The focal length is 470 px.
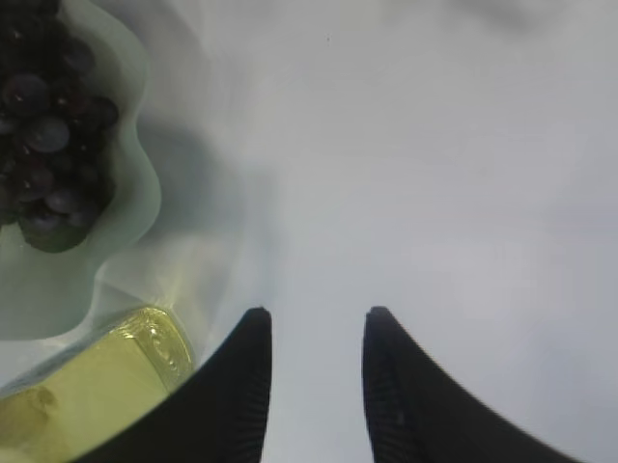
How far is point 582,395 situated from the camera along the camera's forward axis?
297 millimetres

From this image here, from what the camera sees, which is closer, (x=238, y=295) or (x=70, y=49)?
(x=70, y=49)

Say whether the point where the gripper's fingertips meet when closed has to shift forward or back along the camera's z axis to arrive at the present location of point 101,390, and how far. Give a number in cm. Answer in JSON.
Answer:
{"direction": "forward", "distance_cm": 8.5}

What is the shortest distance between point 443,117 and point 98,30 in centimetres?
19.5

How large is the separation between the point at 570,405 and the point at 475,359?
0.065 meters

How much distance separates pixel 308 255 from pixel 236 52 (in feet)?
0.431

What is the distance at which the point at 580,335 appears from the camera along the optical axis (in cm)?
29.5

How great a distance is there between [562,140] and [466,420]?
261 mm

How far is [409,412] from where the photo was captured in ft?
0.246

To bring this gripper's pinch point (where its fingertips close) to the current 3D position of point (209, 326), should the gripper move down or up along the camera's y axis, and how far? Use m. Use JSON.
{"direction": "down", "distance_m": 0.038}

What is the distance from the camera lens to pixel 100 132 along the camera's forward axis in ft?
0.900

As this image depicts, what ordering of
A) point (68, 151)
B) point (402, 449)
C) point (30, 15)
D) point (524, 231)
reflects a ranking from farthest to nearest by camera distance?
point (524, 231), point (68, 151), point (30, 15), point (402, 449)

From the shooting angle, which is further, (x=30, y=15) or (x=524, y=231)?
(x=524, y=231)

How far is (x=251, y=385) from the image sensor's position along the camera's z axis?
0.089 m

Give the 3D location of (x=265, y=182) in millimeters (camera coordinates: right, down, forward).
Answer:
(-28, -21, 294)

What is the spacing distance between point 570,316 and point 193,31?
11.34 inches

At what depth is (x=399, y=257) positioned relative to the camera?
0.966 ft

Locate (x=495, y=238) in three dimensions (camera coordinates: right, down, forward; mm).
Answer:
(114, 14, 292)

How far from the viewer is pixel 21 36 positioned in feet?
0.710

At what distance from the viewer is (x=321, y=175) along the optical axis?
0.960 ft

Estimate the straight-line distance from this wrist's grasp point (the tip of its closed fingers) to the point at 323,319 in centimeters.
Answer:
18.1

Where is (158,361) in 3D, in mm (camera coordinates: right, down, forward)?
(-81, 79, 258)

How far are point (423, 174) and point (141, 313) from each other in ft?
0.622

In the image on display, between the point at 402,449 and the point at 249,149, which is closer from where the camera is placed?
the point at 402,449

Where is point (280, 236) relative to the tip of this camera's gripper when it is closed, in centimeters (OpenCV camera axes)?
(-2.0, -1.9, 17.6)

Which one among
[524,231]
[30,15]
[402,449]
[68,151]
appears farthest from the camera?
[524,231]

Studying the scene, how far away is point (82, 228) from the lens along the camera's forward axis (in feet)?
0.932
